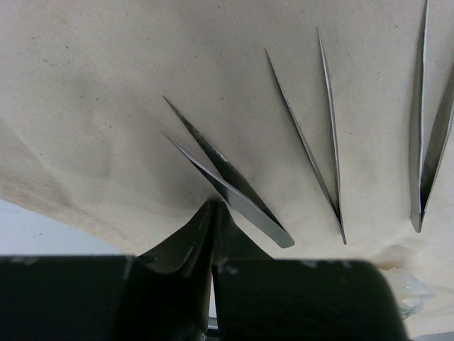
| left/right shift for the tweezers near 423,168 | right by 10 cm |
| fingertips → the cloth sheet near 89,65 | 9 cm |
